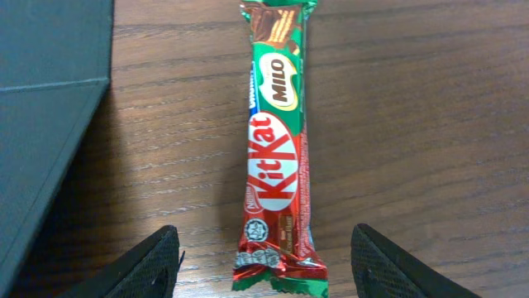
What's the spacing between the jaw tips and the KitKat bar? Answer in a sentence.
From the fingertips, the distance to the KitKat bar comes to 1.3 centimeters.

